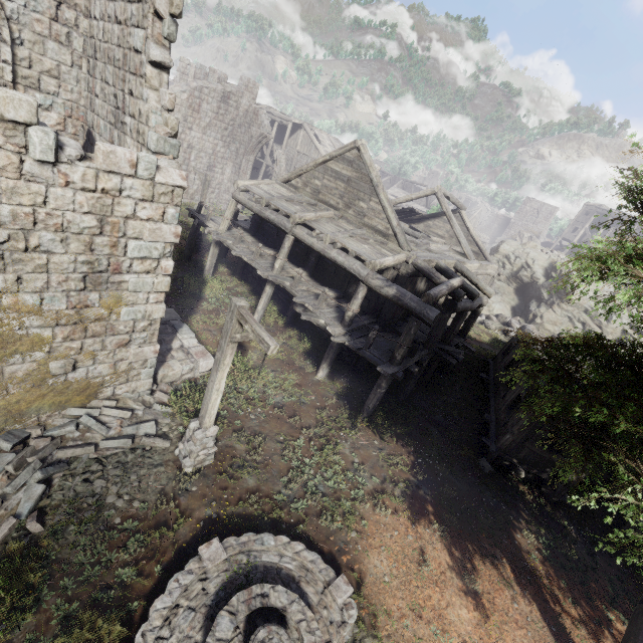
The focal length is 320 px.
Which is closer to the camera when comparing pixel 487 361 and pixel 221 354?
pixel 221 354

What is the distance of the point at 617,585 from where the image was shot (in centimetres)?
926

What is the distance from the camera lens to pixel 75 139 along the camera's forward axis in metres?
9.54

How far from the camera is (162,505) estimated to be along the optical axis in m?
7.29

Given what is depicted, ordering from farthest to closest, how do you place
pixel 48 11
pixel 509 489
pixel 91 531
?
pixel 509 489 > pixel 48 11 > pixel 91 531

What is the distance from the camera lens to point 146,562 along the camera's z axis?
249 inches

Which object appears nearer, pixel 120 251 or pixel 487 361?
pixel 120 251

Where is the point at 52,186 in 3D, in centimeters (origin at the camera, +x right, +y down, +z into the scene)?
(-456, -229, 545)

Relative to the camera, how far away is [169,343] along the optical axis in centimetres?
1121

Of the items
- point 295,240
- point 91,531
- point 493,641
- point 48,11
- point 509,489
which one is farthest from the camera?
point 295,240

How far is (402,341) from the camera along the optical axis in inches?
430

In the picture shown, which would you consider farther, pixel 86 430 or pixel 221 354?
pixel 86 430

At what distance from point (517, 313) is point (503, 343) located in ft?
21.6

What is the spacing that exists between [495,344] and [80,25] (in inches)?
1029

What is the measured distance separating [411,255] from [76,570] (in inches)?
508

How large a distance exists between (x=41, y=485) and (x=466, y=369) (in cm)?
1831

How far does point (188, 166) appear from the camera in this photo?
93.7 feet

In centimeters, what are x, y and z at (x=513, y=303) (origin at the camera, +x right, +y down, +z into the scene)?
(1783, -163, 2980)

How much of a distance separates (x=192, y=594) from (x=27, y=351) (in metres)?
5.73

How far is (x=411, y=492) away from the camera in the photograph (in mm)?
9812

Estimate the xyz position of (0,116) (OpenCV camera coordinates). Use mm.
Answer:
(-4579, -2931, 4586)

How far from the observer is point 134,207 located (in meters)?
6.49

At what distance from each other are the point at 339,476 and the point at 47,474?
22.8 ft
